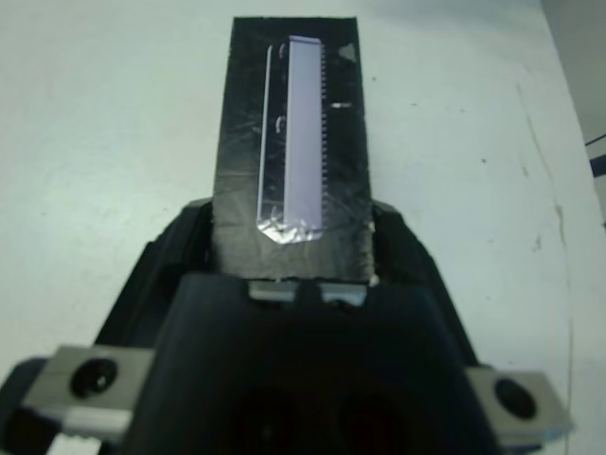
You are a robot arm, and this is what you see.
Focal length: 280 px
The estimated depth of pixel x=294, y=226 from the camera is 4 in.
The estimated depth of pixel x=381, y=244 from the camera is 4 in.
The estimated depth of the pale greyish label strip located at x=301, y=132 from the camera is 4 in.
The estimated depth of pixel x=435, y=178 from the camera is 8 in.
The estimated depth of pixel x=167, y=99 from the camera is 7 in.
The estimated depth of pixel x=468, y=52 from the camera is 10 in.
